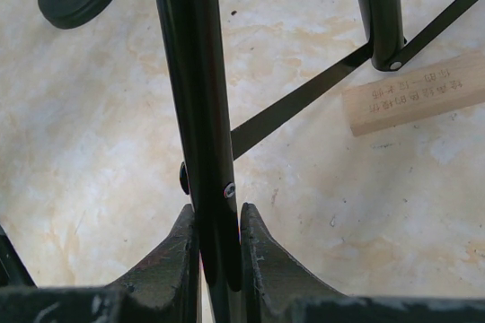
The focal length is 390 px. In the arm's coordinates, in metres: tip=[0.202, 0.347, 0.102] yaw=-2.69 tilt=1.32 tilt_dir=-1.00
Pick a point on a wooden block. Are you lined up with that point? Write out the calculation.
Wooden block: pixel (451, 84)
Where the gripper would land if it went straight down: (293, 252)
Offset right in the image ≈ 0.097 m
Offset up in the image ≈ 0.076 m
Image right, in the arm's axes = (cos(yaw), sin(yaw)) = (cos(-2.69), sin(-2.69)) = (-0.900, -0.436)
Image up, in the arm's axes = (-sin(yaw), cos(yaw)) = (0.436, -0.900)
Move = offset right * image right + offset up * image up = 0.097 * (-0.900, -0.436) + 0.076 * (0.436, -0.900) = (-0.054, -0.111) m
Target = tip + move = (0.202, 0.347) + (-0.054, -0.111) = (0.148, 0.236) m
Length of the move = sqrt((-0.054)^2 + (-0.111)^2) = 0.123 m
Lined up (within 0.02 m)? 0.123 >= 0.02, so no
